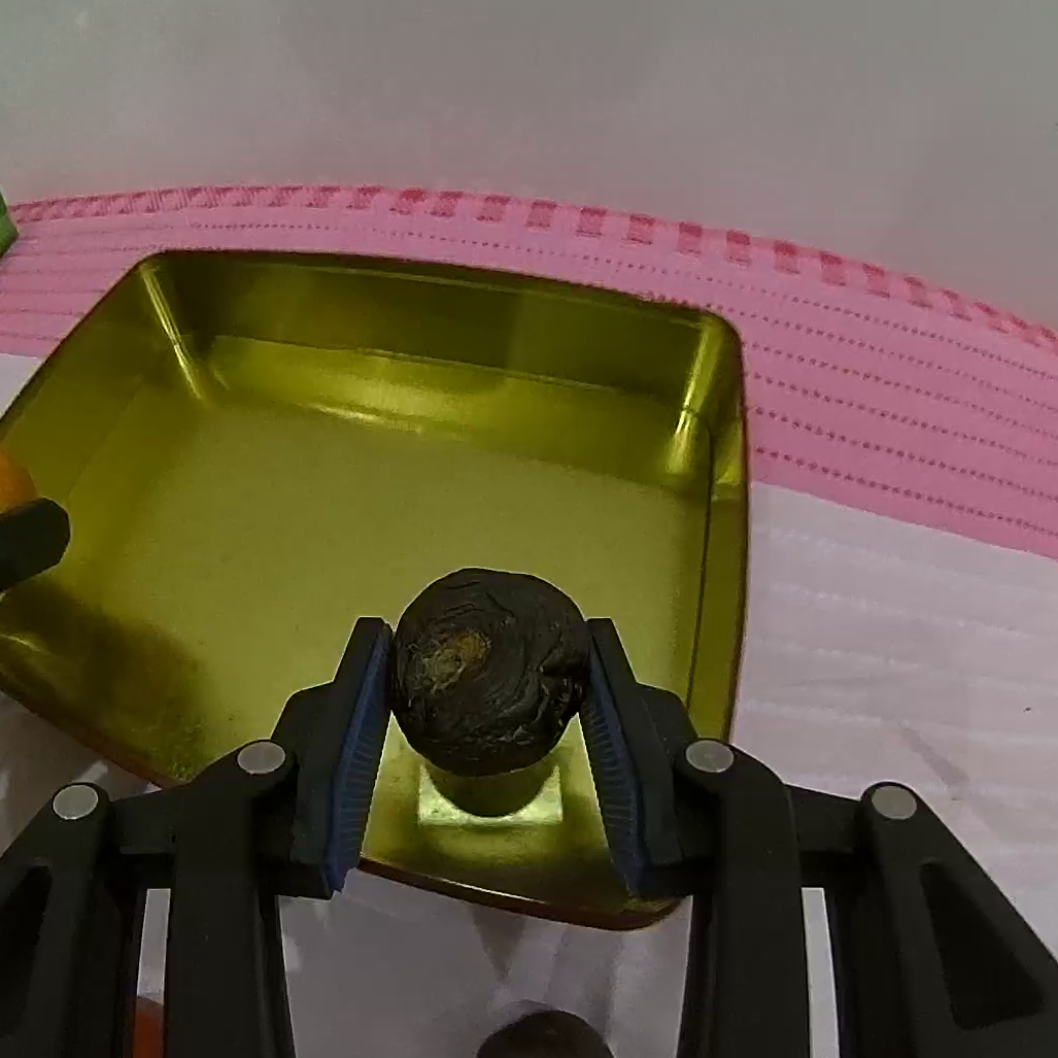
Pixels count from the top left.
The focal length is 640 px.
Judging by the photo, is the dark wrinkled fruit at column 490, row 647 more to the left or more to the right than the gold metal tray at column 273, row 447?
Right
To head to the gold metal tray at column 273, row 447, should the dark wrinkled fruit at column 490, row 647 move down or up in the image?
Up
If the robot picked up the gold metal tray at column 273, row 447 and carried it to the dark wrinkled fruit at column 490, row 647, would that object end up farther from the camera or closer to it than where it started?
Closer
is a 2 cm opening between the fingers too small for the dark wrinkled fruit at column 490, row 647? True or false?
True
